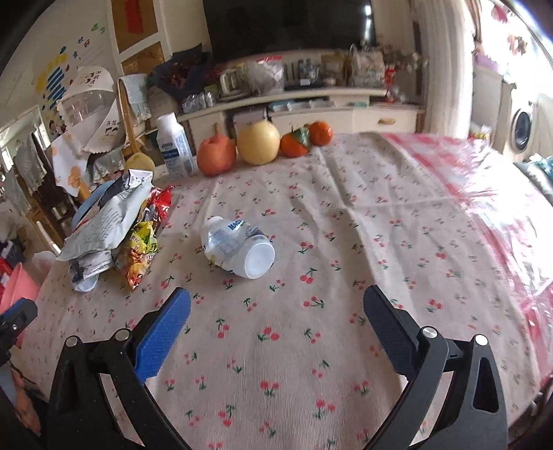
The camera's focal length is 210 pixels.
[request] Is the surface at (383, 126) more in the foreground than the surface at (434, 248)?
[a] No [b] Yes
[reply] a
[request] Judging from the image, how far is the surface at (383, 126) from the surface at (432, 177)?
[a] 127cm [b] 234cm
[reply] a
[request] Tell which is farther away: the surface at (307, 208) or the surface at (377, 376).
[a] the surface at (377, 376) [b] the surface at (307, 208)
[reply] b
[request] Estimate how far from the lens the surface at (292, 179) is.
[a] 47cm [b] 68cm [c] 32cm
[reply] c
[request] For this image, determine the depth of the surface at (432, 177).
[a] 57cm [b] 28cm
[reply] b
